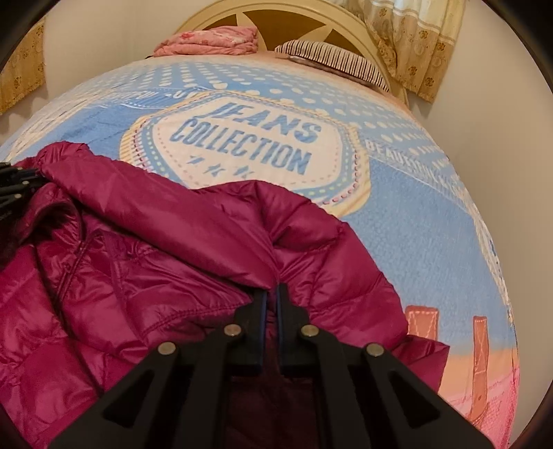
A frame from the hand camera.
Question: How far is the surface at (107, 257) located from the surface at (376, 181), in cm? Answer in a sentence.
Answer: A straight line from the surface at (107, 257) to the surface at (376, 181) would be 29.2 centimetres long.

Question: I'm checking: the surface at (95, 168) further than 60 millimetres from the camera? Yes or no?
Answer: yes

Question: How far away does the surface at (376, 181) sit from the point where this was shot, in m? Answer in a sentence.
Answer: Seen from the camera, the surface at (376, 181) lies at a depth of 0.244 metres.

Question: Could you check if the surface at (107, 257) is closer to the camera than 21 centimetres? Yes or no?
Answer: yes

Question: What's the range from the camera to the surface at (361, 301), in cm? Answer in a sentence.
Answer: Seen from the camera, the surface at (361, 301) lies at a depth of 12.0 centimetres.

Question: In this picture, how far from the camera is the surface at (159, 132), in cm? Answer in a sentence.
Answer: From the lens, the surface at (159, 132) is about 22.5 centimetres away.

